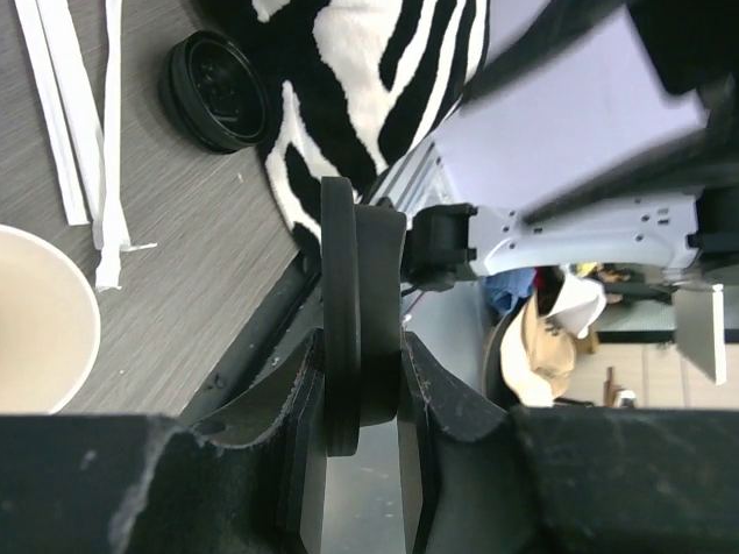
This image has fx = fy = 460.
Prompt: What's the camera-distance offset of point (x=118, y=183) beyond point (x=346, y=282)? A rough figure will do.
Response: approx. 203 millimeters

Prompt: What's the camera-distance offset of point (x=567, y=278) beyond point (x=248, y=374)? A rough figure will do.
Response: approx. 513 millimeters

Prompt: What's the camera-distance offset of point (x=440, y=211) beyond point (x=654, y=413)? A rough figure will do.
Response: approx. 451 millimeters

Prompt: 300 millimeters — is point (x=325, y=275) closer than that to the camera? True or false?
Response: true

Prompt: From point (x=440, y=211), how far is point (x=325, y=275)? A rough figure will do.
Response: approx. 391 millimeters

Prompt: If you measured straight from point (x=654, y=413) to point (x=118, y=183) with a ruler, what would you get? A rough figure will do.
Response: approx. 347 millimeters

